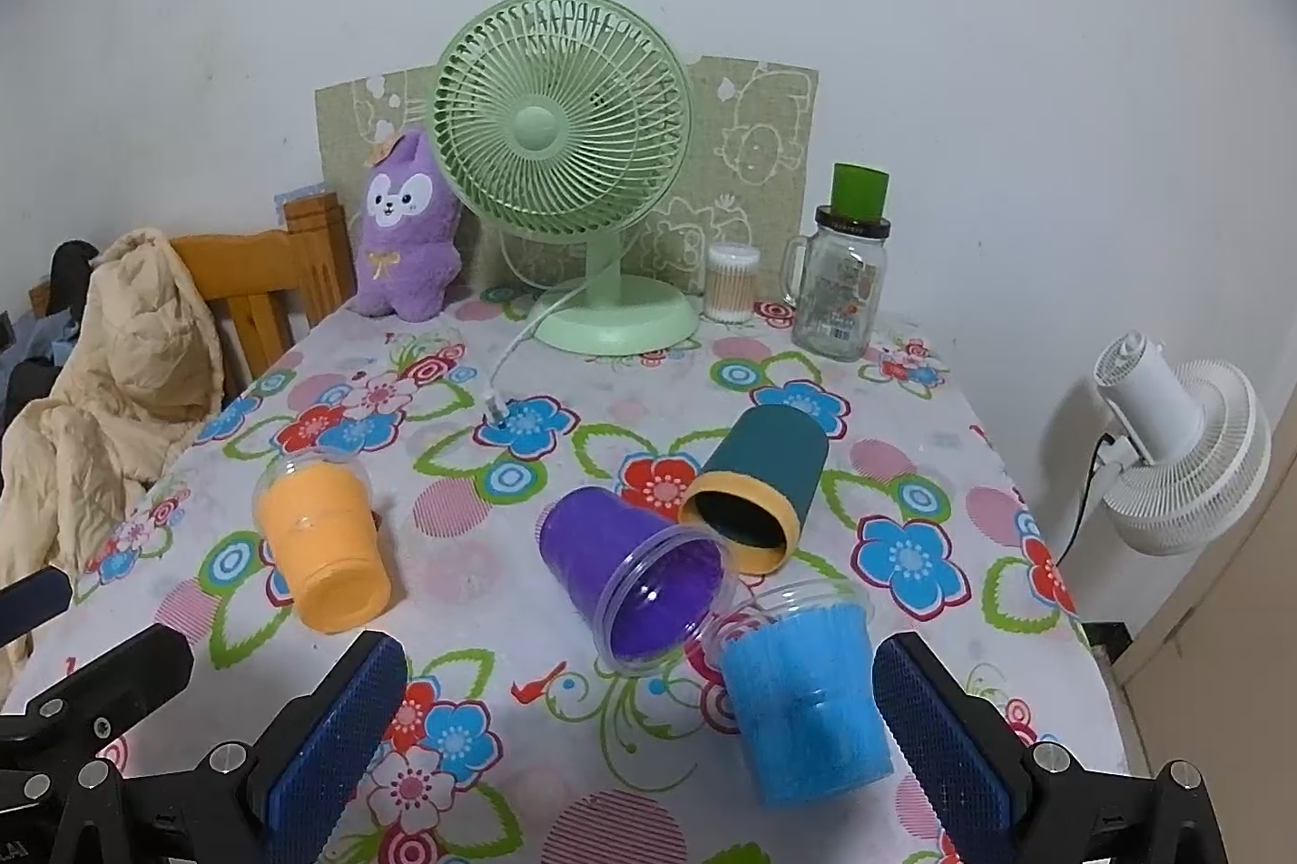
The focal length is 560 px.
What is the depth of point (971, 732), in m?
0.071
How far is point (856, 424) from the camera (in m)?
0.430
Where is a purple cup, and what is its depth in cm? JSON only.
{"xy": [626, 566], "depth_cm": 22.1}
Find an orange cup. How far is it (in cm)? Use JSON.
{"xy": [314, 500], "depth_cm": 25.5}
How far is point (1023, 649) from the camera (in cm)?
25.9
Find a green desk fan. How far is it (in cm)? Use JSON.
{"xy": [561, 103], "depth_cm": 33.3}
